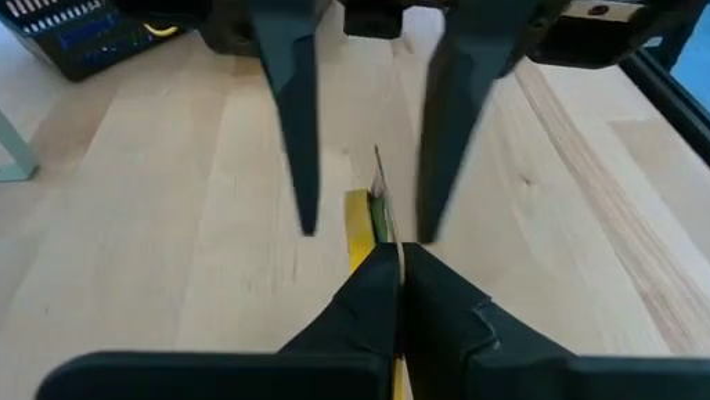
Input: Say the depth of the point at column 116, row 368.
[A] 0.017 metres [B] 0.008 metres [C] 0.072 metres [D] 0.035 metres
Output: D
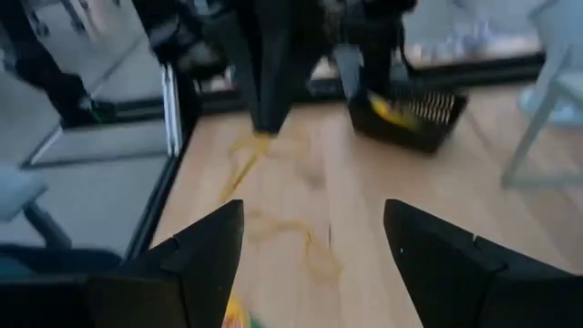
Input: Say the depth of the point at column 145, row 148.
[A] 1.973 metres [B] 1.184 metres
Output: A
